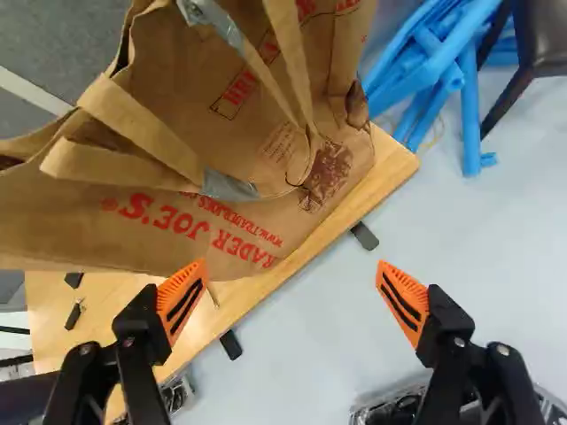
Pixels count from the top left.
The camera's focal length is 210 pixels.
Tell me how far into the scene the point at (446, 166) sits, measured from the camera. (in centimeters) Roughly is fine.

Close to 99 centimeters.

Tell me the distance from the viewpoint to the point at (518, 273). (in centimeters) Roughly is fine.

That's 81 centimeters.

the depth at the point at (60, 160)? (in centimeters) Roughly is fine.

It's about 10 centimeters away.

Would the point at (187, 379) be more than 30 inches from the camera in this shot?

yep

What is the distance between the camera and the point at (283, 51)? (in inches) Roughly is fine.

Somewhere near 6 inches.

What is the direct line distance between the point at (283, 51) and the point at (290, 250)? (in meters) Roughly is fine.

Approximately 0.27 meters.

